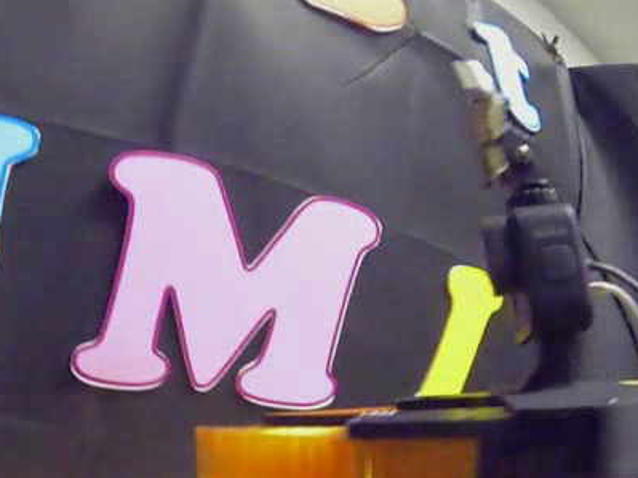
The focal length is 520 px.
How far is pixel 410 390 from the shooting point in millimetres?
754

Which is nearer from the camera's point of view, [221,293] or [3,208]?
[3,208]

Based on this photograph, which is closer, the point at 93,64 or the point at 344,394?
the point at 93,64

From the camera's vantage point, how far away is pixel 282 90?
0.663 m

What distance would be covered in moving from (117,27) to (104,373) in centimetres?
48.3

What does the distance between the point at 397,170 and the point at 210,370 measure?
41.4 centimetres

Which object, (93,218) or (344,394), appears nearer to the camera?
(93,218)

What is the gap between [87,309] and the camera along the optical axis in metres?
0.520

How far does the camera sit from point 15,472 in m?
0.478

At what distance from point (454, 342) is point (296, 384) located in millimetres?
298

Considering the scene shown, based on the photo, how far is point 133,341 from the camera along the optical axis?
545 millimetres

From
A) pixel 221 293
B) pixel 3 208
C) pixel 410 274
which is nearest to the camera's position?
pixel 3 208

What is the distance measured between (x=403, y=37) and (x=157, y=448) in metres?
0.803

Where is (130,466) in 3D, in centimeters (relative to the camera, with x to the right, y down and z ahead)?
(-22.7, 32.6, 55.4)

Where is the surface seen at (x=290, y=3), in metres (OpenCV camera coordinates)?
(0.002, -0.391, 0.691)

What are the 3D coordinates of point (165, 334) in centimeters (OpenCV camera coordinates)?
(-17.8, 12.7, 56.7)

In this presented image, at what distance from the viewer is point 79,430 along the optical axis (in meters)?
0.519

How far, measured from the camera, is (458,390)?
2.672 ft

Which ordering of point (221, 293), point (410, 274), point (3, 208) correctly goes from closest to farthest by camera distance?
point (3, 208) < point (221, 293) < point (410, 274)

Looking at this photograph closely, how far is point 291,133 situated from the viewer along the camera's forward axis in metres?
0.662

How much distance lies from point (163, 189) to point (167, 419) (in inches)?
12.60

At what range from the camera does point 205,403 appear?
0.599 meters

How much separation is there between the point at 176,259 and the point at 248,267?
0.091 meters
